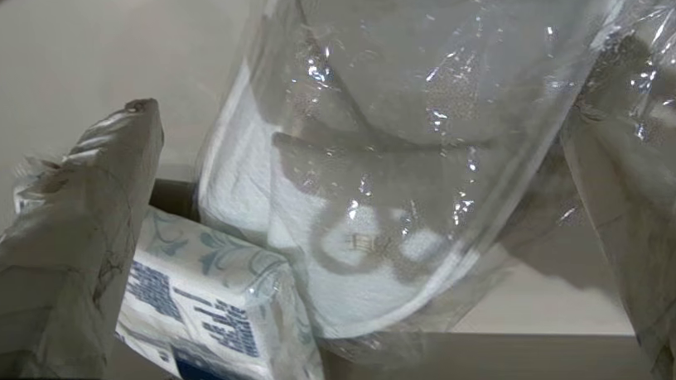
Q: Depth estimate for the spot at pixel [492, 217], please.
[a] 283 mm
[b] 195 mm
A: b
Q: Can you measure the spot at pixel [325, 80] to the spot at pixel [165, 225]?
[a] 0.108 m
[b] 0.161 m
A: a
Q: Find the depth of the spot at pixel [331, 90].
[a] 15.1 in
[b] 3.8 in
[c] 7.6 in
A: c
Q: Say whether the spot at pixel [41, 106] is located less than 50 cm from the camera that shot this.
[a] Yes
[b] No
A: a
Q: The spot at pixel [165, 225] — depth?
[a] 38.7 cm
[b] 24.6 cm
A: b
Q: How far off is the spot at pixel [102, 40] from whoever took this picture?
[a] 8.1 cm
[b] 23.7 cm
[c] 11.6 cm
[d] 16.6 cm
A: b
